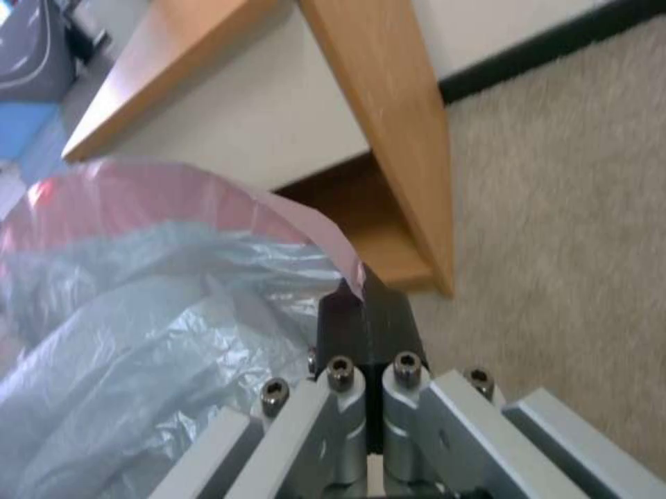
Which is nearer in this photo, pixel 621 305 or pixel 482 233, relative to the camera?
pixel 621 305

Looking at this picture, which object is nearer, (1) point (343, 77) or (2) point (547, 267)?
(1) point (343, 77)

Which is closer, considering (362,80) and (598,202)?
(362,80)

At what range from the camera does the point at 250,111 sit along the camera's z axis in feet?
1.204

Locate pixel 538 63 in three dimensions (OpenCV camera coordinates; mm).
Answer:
(397, -274, 652)

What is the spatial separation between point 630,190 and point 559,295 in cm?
15.7

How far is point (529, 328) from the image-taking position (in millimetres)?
484

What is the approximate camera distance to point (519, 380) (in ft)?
1.522

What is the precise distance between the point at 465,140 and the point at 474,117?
0.045 meters

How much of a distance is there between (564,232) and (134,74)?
61.4 centimetres

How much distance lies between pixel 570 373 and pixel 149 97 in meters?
0.559

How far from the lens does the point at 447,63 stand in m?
0.678

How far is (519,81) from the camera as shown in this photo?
669 millimetres

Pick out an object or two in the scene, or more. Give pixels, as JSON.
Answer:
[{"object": "pink band", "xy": [305, 222]}]

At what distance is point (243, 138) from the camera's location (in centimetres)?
39.7

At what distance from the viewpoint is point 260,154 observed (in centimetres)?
41.4

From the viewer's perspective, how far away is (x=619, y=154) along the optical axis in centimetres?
51.8

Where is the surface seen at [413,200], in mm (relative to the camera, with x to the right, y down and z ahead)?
(104, -50, 440)
